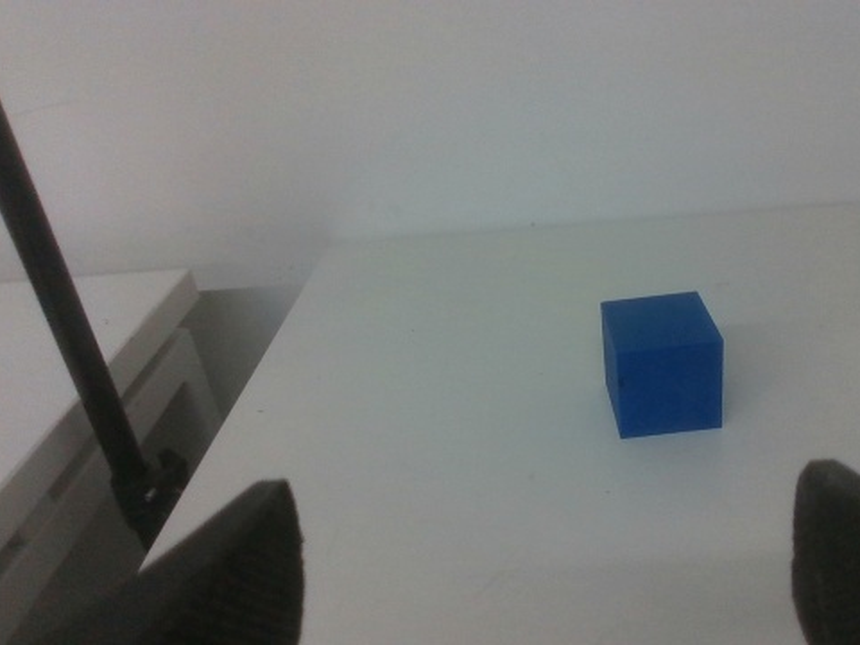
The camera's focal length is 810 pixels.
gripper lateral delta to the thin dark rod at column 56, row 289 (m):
left 0.261
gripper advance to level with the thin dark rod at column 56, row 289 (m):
0.324
